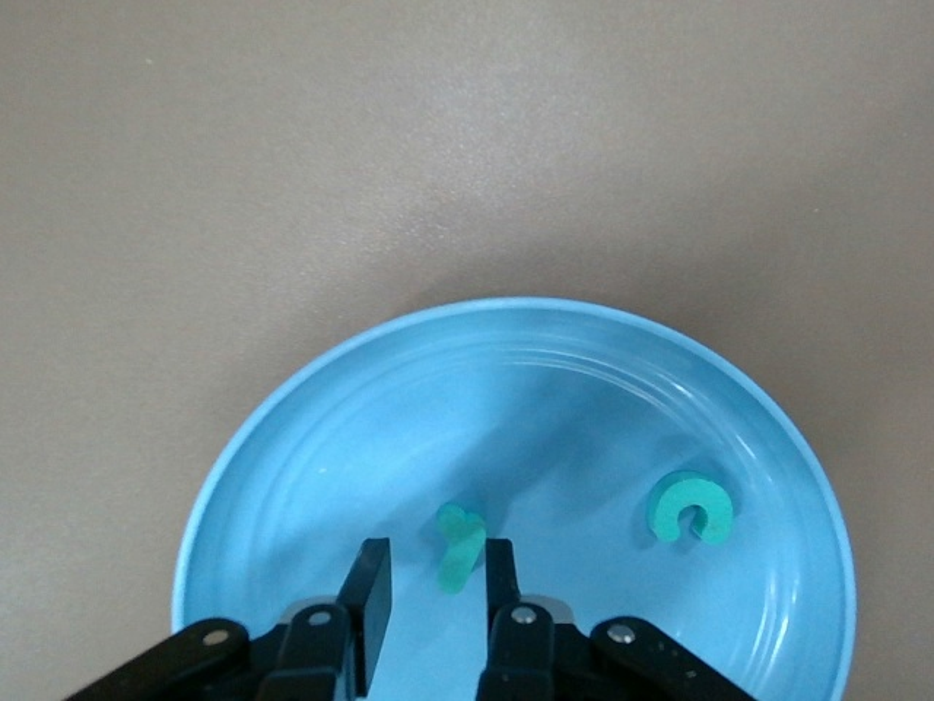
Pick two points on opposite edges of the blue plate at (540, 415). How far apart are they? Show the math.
Real span: about 17.7 cm
Edges: (197, 499), (834, 499)
Span in the image = 834 - 197 = 637 px
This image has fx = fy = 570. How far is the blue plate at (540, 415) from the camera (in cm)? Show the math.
Depth = focal length * real span / span in the image = 570 * 17.7 / 637 = 15.8 cm
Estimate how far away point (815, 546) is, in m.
0.164
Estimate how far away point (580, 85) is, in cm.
16.5
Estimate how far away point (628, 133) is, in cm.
16.7
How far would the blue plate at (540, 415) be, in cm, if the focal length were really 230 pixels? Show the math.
Depth = focal length * real span / span in the image = 230 * 17.7 / 637 = 6.4 cm
